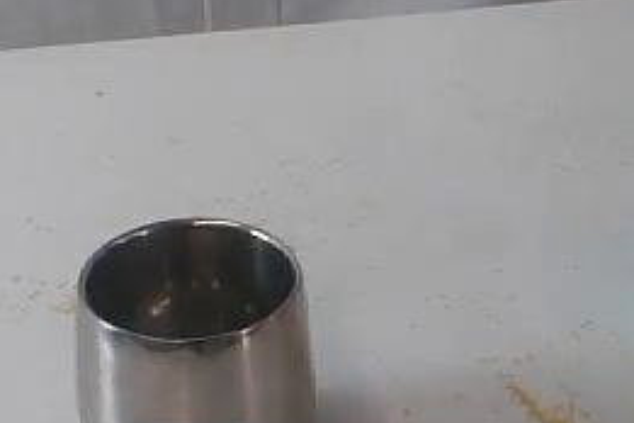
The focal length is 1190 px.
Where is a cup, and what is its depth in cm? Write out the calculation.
Position in the image: (210, 351)
Endpoints: (79, 358), (306, 338)
Apparent size = √((306 - 79)² + (358 - 338)²) = 228 px
Actual size ≈ 6.6 cm
Distance = focal length × actual size / apparent size = 1190 × 6.6 / 228 = 34.4 cm
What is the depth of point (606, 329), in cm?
44.3
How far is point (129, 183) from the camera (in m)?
0.566
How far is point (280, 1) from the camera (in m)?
0.788
